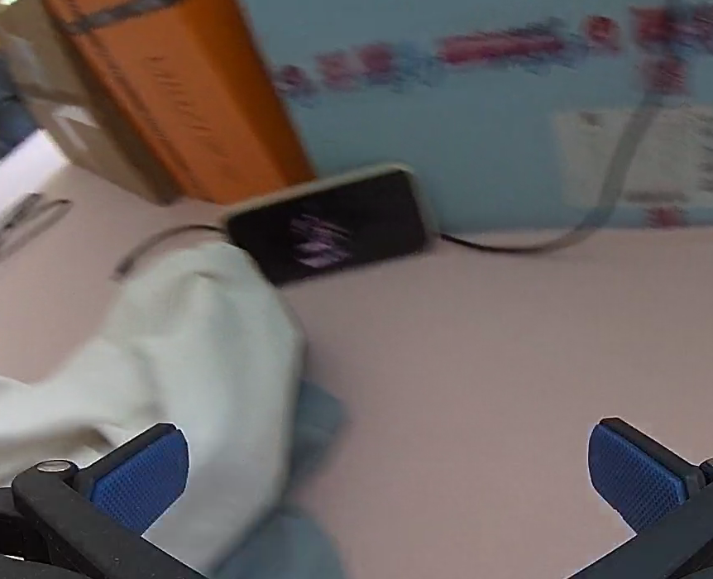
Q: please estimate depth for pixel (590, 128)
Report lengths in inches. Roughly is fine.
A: 14 inches
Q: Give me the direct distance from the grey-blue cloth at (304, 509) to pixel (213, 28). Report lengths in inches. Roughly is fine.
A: 13 inches
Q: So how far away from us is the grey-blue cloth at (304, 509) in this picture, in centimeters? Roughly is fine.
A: 32 centimeters
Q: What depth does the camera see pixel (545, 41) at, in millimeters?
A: 318 millimeters
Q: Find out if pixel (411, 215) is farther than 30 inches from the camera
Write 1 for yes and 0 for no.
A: 0
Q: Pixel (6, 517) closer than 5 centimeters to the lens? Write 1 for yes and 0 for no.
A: 0
